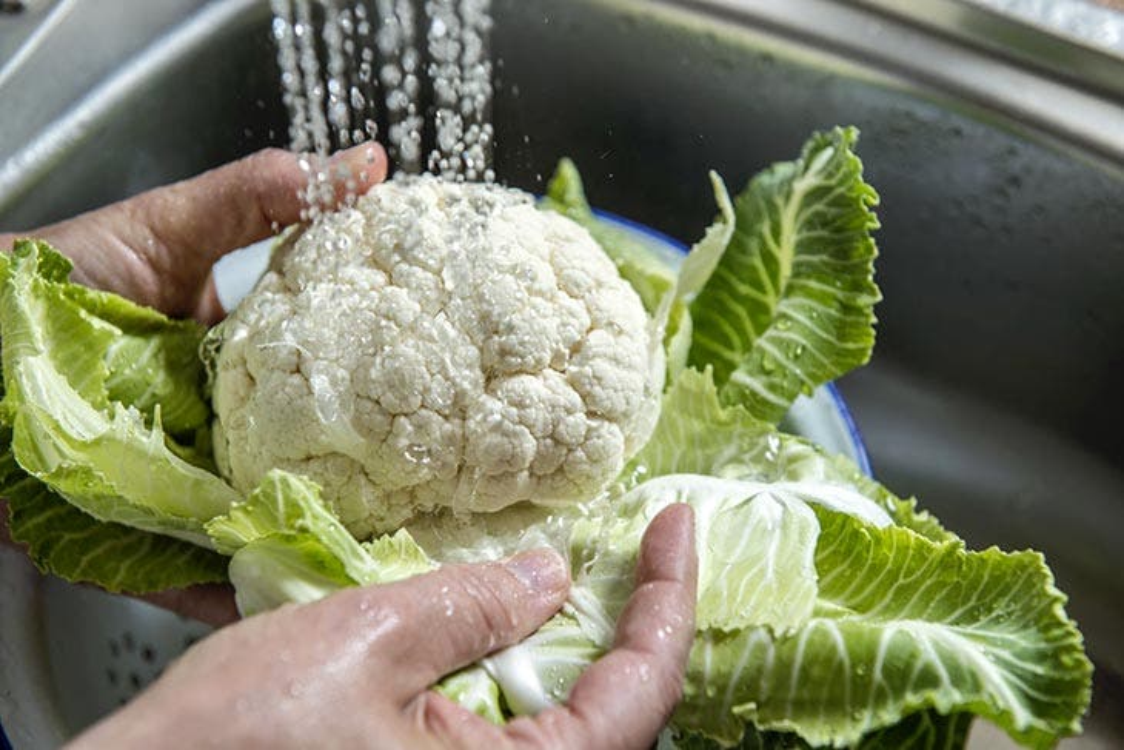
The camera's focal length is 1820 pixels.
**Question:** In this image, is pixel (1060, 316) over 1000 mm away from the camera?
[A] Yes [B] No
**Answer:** B

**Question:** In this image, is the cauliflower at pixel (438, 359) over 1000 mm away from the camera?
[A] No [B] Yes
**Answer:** A

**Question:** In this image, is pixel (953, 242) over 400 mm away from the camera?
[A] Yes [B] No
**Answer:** A

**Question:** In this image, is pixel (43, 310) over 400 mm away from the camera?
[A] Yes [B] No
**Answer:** A

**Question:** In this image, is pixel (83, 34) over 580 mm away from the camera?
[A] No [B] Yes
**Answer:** B

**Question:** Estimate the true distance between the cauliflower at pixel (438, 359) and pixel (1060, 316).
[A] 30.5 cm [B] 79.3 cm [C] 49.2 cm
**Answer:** A

